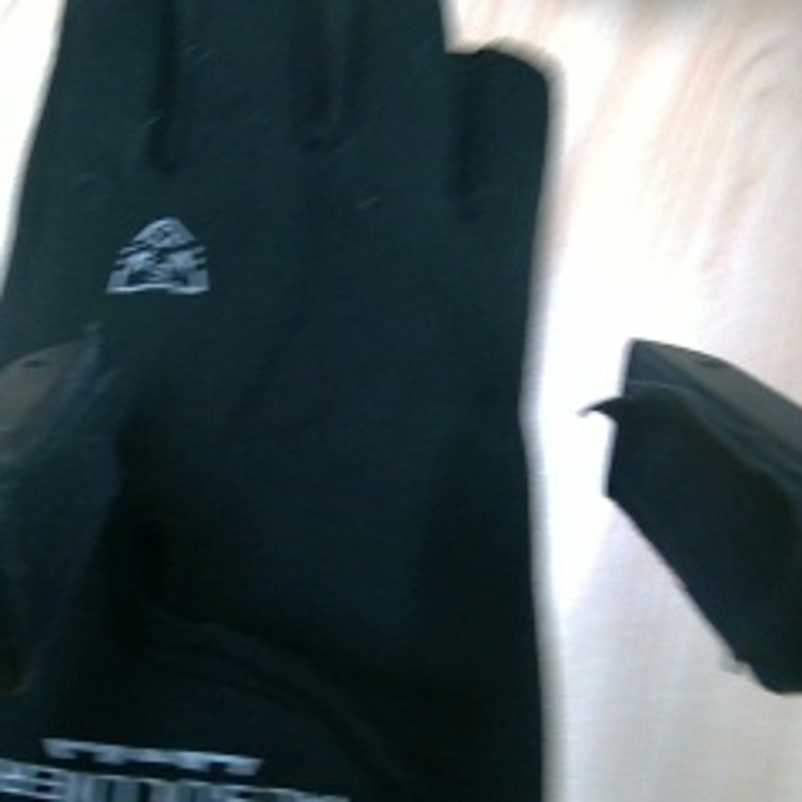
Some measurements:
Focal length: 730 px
- width of the small white logo @ (158, 265): 2 cm
